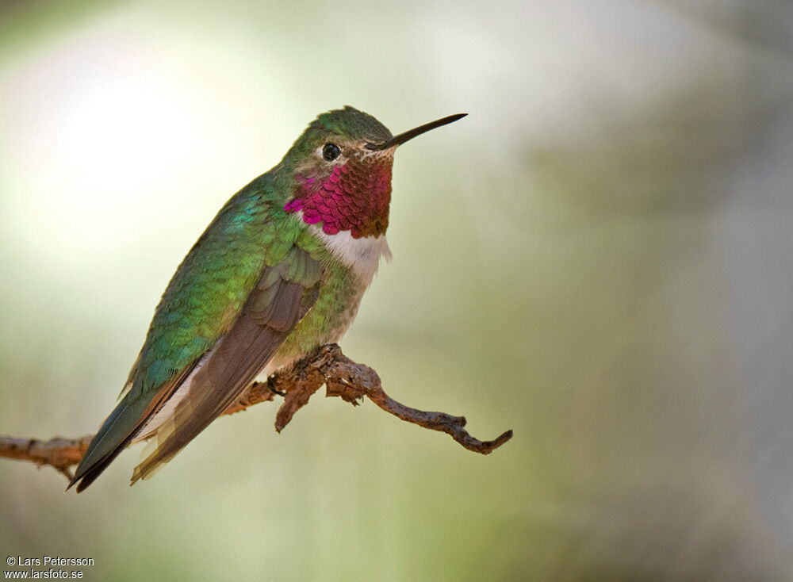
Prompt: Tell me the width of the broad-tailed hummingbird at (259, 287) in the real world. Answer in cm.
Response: Something like 2.9 cm.

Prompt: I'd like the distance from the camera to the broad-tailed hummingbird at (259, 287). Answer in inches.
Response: 8.2 in from the camera.

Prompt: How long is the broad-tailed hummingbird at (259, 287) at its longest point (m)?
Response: I'd guess 0.090 m.

